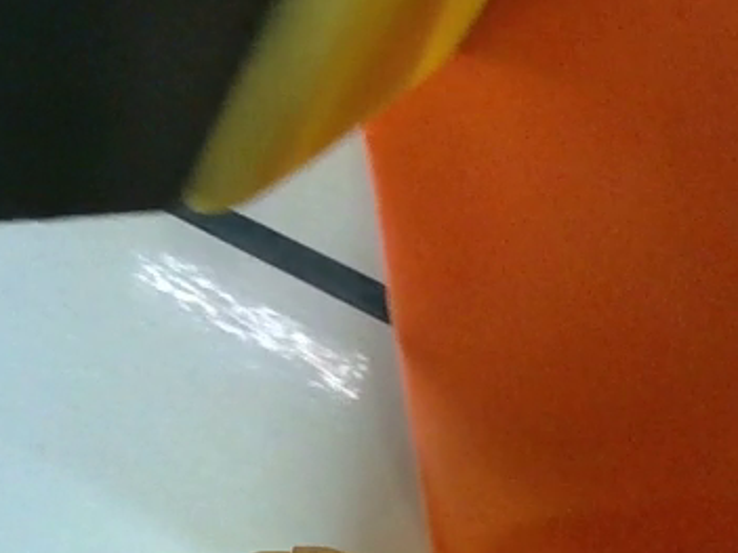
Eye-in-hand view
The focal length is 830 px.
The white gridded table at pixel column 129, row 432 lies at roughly 0.109 m from the camera.
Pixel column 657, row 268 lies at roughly 0.083 m from the camera.
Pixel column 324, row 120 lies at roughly 0.060 m from the camera.
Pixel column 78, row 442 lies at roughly 0.113 m from the camera.
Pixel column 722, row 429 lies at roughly 0.083 m from the camera.
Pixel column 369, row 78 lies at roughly 0.064 m from the camera.
